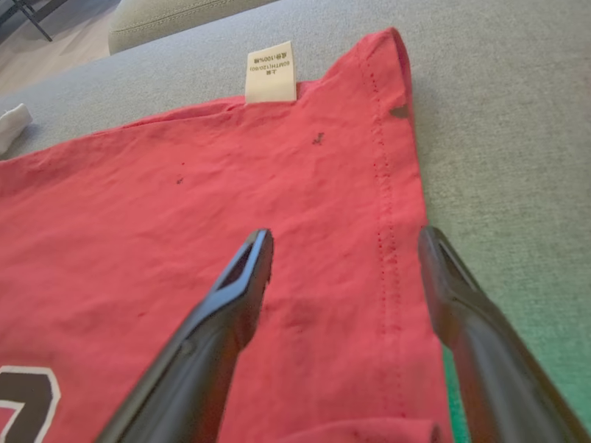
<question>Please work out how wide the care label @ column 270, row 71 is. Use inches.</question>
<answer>About 1.1 inches, judging by the image.</answer>
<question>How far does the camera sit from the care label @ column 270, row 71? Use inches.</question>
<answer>It's roughly 7.5 inches from the lens.</answer>
